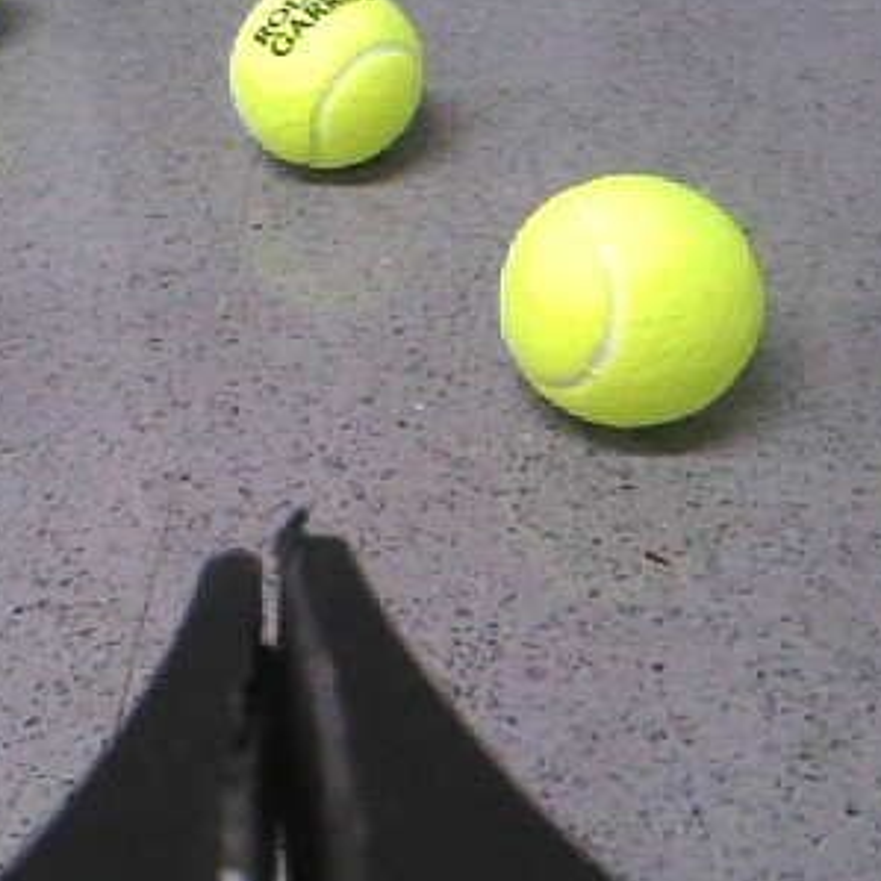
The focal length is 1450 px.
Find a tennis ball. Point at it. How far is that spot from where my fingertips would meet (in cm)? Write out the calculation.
Where the fingertips would meet: pixel (290, 655), depth: about 11.7 cm
Tennis ball: pixel (632, 293), depth: about 35.8 cm
Forward = object depth - fingertip depth = 35.8 - 11.7 = 24.1 cm
Right of the fingertips: about 9.0 cm
Down from the fingertips: about -2.3 cm
Straight-line distance = sqrt(forward^2 + right^2 + down^2) = sqrt(24.1^2 + 9.0^2 + (-2.3)^2) = 25.8 cm
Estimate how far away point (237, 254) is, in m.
0.476
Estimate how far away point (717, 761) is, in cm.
30.6
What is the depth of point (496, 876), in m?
0.070
